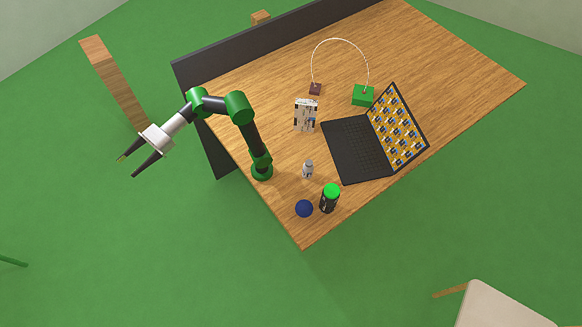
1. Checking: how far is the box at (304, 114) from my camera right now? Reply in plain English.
Estimated at 4.2 feet.
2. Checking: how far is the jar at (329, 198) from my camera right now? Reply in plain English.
Estimated at 3.5 feet.
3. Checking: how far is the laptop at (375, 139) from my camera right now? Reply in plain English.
Estimated at 4.4 feet.
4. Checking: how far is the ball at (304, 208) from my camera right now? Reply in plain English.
Estimated at 3.7 feet.
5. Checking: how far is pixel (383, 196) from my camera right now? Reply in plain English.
Estimated at 7.3 feet.
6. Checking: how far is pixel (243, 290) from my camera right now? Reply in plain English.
Estimated at 6.2 feet.
